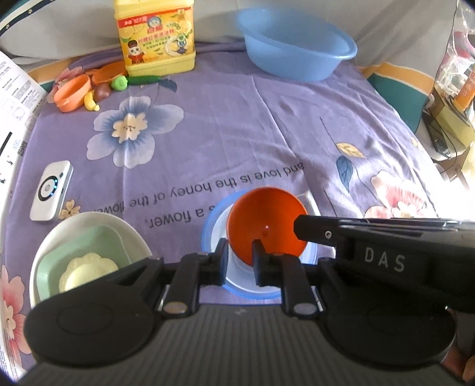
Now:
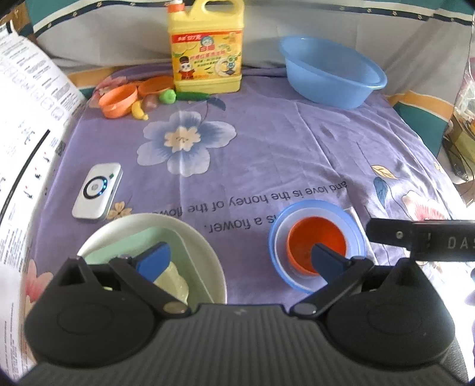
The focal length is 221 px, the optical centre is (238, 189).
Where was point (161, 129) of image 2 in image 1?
[111, 119]
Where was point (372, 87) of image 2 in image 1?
[340, 57]
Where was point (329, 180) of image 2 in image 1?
[283, 161]
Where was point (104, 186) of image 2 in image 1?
[55, 186]
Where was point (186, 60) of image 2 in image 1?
[135, 44]
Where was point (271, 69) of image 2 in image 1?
[230, 43]
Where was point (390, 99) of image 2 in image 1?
[365, 71]
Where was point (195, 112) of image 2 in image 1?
[145, 97]
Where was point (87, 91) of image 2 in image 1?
[48, 85]
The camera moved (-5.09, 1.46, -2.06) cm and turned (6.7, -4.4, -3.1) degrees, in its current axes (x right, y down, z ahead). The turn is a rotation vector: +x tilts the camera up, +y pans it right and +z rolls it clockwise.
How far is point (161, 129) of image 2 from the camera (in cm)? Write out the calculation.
Same point in image 1: (111, 119)
Lens distortion: too large to triangulate
Depth ≈ 37.4 cm
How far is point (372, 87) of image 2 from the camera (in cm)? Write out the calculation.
Same point in image 1: (340, 57)
Lens distortion: too large to triangulate
Depth ≈ 34.4 cm
